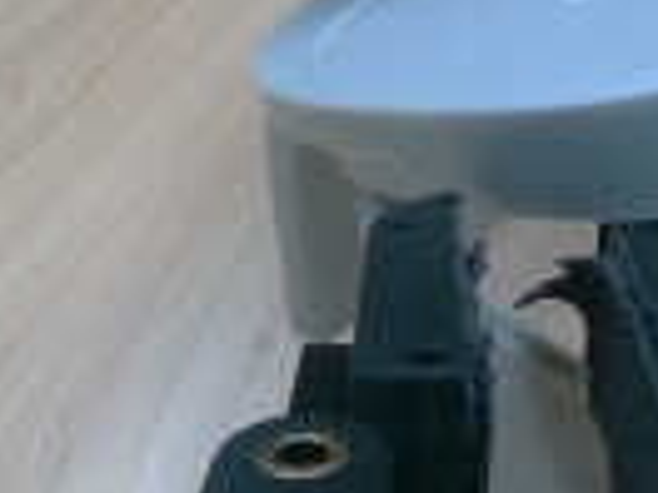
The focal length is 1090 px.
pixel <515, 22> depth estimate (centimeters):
11.7
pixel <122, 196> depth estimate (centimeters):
29.7
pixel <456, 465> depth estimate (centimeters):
7.7
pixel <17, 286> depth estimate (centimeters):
27.9
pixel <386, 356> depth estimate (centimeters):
8.1
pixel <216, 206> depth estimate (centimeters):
29.0
